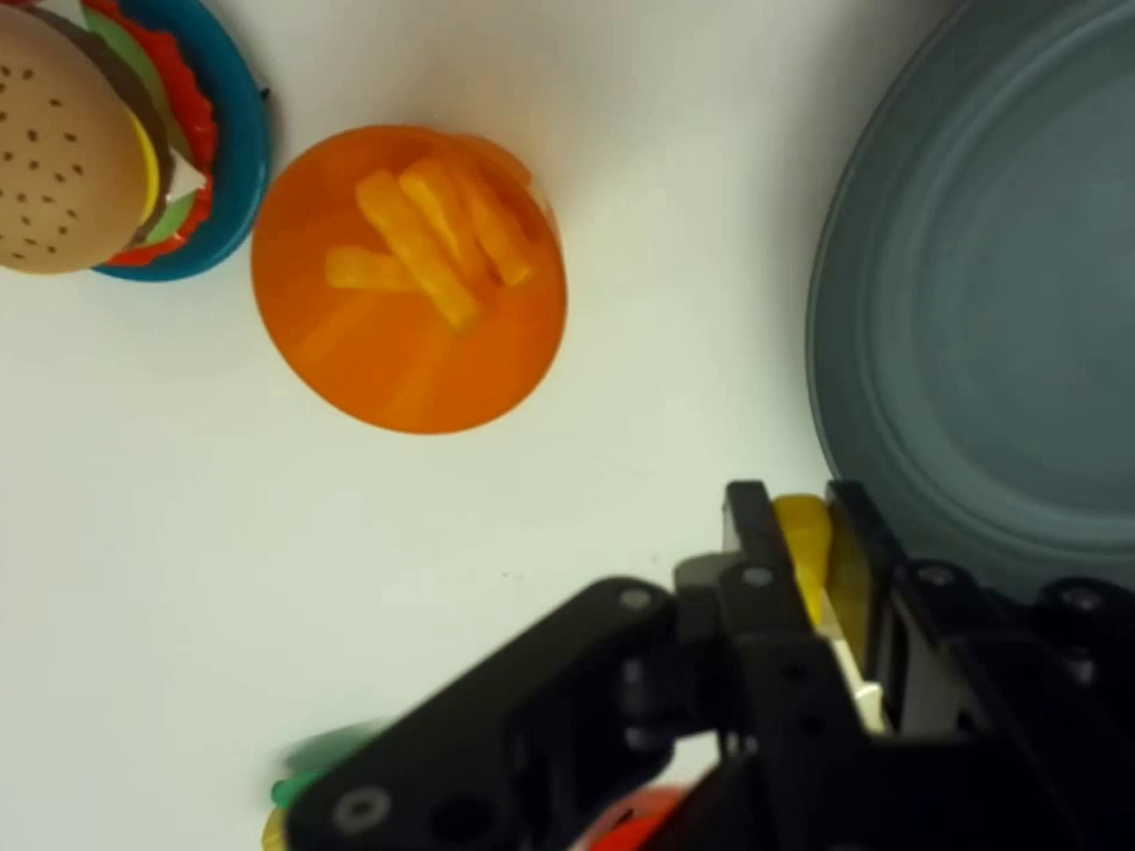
Q: Against the grey plate seen at (1101, 283), is the cup positioned right or left in this shot?
Options: left | right
A: left
Q: Is the cup narrow enough to fit between fingers with a 3 cm opening?
Options: Yes | No
A: No
